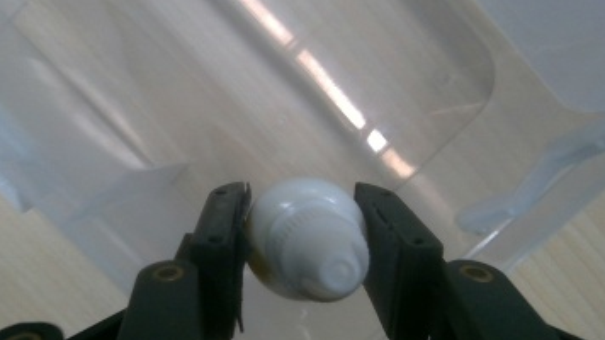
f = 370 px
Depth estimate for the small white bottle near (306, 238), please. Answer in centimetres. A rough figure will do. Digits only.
8
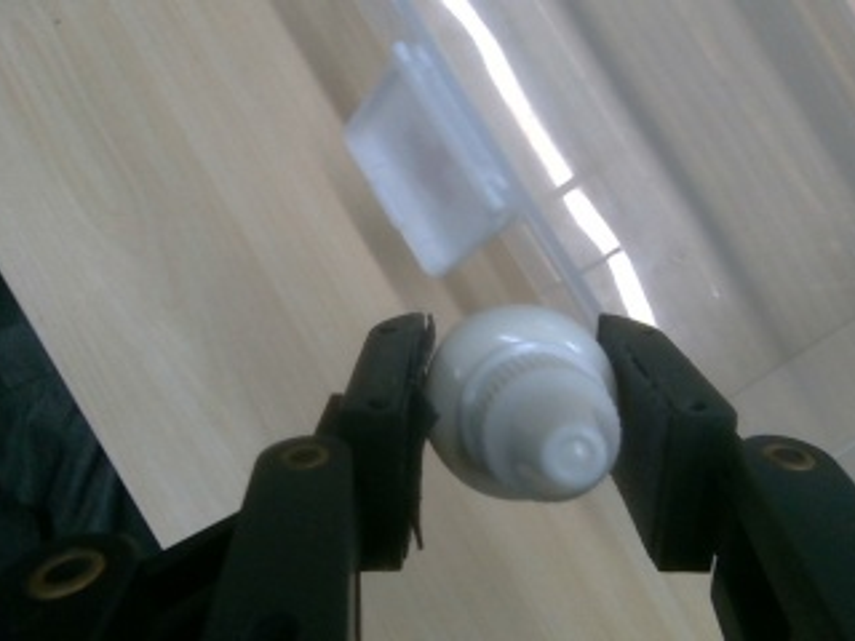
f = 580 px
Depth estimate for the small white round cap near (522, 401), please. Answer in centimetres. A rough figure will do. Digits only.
8
